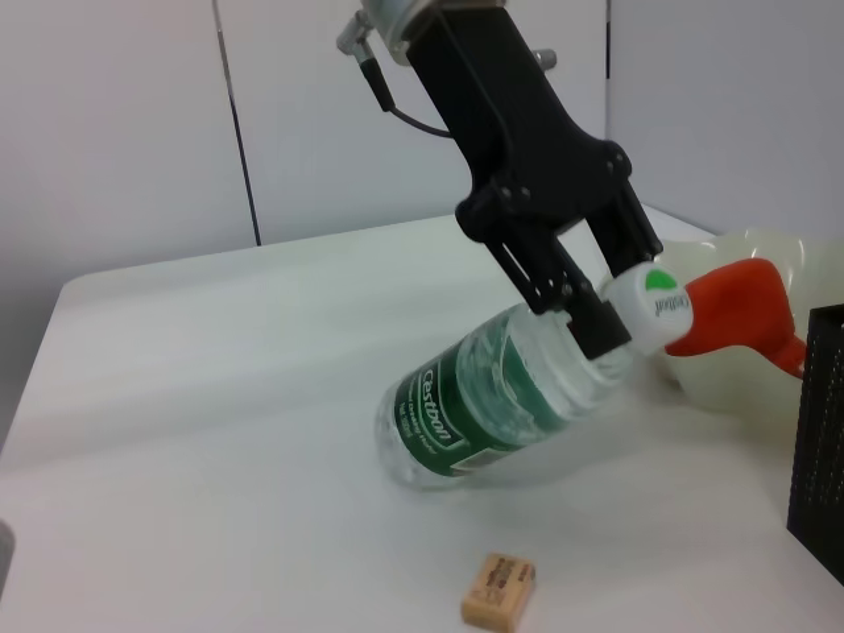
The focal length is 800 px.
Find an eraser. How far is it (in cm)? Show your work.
Position in the image: (500, 588)
Opposite edges: (473, 581), (526, 604)
Span in pixels = sqrt((526 - 473)^2 + (604 - 581)^2) = 58 px
Real span: about 2.4 cm
Depth = focal length * real span / span in pixels = 800 * 2.4 / 58 = 33.1 cm
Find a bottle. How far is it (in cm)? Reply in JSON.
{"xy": [495, 402], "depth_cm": 34.7}
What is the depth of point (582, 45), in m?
0.871
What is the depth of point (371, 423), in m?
0.488
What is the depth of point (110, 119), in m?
0.785
